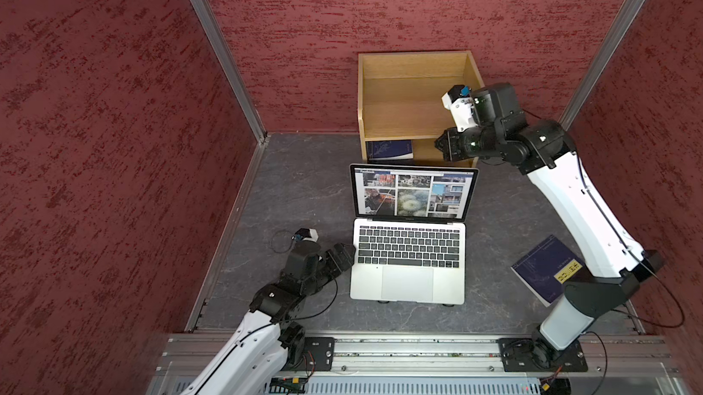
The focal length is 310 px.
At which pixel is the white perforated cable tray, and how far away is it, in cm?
(312, 387), 71.9 cm
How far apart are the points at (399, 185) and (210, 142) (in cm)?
61.3
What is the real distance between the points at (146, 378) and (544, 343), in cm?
89.3
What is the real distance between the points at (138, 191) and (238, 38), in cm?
53.3
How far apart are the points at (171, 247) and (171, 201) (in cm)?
11.6
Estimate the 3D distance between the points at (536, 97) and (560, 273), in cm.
61.2
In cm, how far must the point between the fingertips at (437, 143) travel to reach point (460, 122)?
10.9
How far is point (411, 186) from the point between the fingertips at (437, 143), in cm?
12.8
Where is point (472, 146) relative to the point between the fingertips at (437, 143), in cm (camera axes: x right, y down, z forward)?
4.9, 1.4, -13.0
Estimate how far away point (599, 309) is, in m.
0.461
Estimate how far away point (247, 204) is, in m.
1.037
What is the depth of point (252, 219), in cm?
99.8
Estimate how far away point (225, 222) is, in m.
1.038
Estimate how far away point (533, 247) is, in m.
0.942
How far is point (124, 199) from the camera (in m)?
0.639
